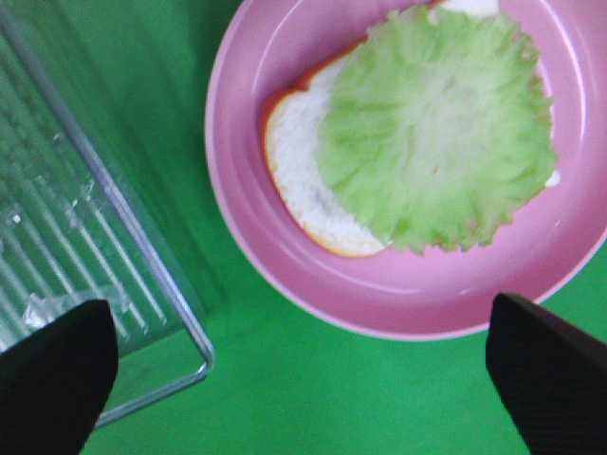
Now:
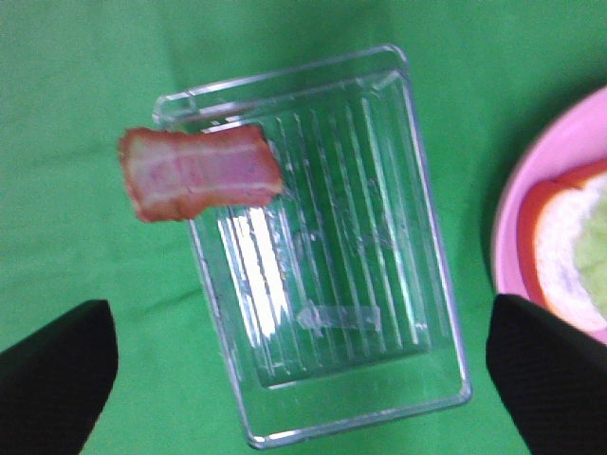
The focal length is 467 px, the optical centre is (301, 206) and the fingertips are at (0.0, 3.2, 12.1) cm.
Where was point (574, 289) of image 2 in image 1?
[333, 211]
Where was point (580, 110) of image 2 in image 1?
out of view
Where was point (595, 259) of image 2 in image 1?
[347, 170]
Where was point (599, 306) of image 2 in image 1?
[367, 224]
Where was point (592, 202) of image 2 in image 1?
[323, 102]
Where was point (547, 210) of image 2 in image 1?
[273, 125]
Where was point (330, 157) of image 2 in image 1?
out of view
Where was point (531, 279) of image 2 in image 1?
[282, 211]
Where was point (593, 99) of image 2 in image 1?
out of view
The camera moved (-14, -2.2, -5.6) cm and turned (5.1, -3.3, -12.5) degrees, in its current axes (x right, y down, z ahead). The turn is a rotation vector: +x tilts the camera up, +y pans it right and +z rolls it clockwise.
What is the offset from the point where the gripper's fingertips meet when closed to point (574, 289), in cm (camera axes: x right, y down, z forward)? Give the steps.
Match in image 1: (333, 211)
Lens distortion: small
With the camera's turn undone = (333, 211) rotated by (-5.1, 3.3, 12.5) degrees = (354, 262)
Parallax in x = 354 − 574 = -220 px
Pixels from centre = 354 − 301 = 53 px
Depth = (focal length × move right − pixels from centre × move ahead) / parallax = (467 × (-14) − 53 × (-5.6)) / (-220) = (-6538 − (-296.8)) / (-220) = -6241.2 / (-220) = 28.4 cm
Right of the camera ≈ 16.4 cm
Down from the camera ≈ 5.0 cm
From the fingertips = (right, down, depth) − fingertips = (16.4, 5.0, 28.4) − (0.0, 3.2, 12.1) = (16.4, 1.8, 16.3) cm
Is that point where the fingertips would close? no
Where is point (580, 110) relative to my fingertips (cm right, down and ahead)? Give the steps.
Match in image 1: out of view, so can't triangulate
Depth by eye ≈ 26.3 cm
Right of the camera ≈ 15.5 cm
Down from the camera ≈ -5.4 cm
From the fingertips = (right, down, depth) − fingertips = (15.5, -5.4, 26.3) − (0.0, 3.2, 12.1) = (15.5, -8.6, 14.2) cm
Is that point where the fingertips would close? no
